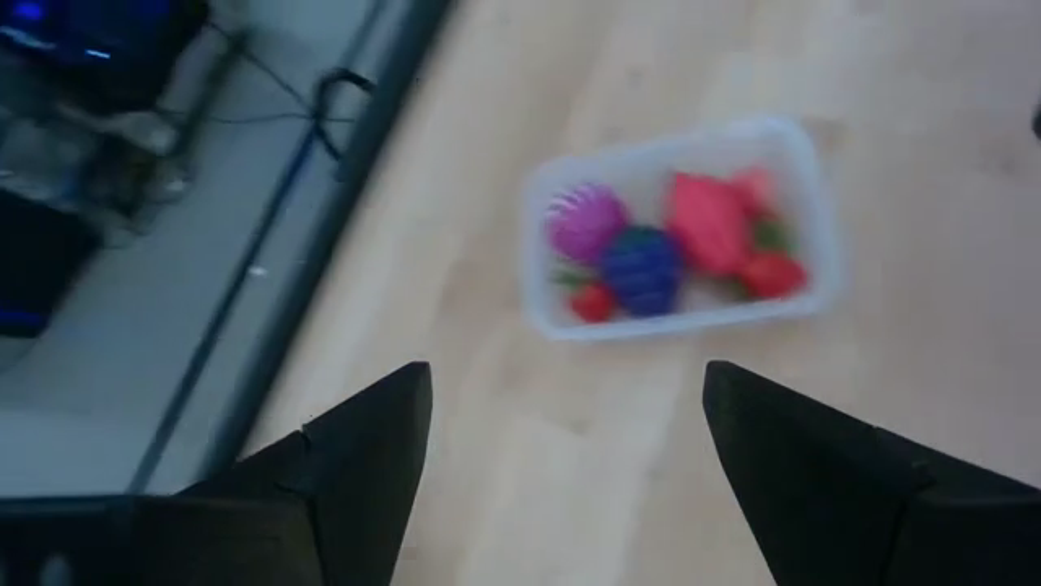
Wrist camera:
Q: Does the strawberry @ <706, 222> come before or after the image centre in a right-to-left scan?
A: before
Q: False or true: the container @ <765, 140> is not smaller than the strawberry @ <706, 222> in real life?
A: true
